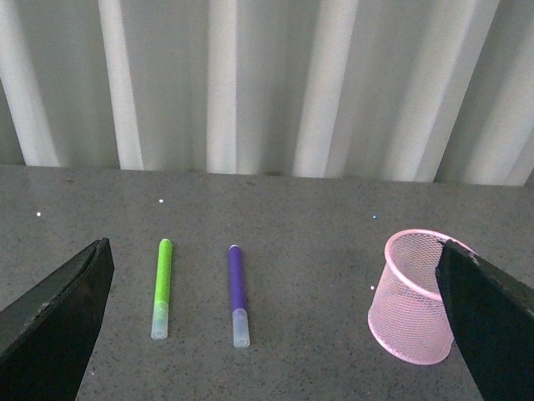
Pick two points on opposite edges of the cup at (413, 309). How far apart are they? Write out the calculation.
Physical size ≈ 12.8 cm
Opposite edges: (404, 361), (429, 230)
Size in the image = sqrt((429 - 404)^2 + (361 - 230)^2) = 133 px
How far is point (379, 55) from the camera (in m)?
0.585
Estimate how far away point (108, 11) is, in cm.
51.9
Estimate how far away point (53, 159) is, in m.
0.658
